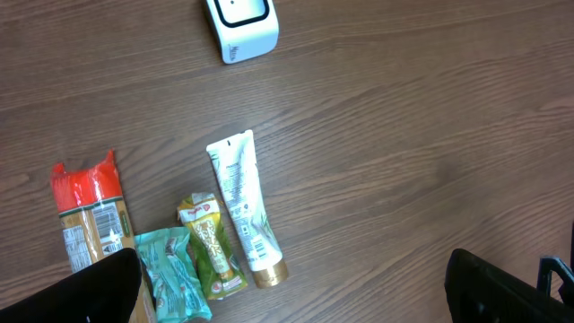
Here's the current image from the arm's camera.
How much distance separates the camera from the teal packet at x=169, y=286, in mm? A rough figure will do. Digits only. 369
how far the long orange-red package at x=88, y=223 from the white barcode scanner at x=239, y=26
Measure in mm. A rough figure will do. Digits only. 317
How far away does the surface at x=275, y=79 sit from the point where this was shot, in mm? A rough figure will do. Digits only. 470
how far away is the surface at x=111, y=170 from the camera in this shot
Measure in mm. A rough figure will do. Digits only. 367
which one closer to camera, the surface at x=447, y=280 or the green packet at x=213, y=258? surface at x=447, y=280
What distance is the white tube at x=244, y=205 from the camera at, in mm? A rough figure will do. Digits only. 385
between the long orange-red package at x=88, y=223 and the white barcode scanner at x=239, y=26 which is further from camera white barcode scanner
